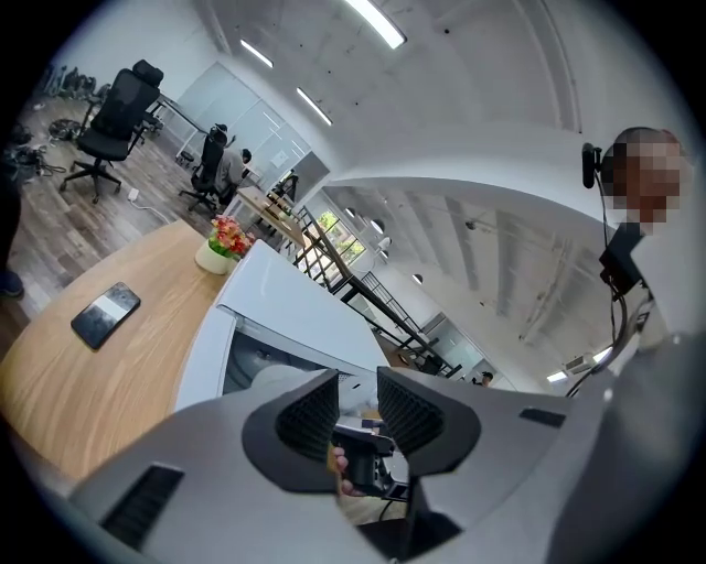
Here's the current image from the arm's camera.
**Quick one: depth of the surface at <286, 360>?**
About 44.1 centimetres

**Work out how far the surface at <265, 357> is from the camera's viewpoint.**
About 39.2 centimetres

**Measure how far the surface at <309, 245> and the surface at <246, 264> are from each other.**
About 246.8 centimetres

**Using depth, how far is the surface at <364, 336> from the surface at <265, 357>?**
About 28.0 centimetres

**For this image, is the surface at <260, 224> less than 200 centimetres away from the camera?**
No

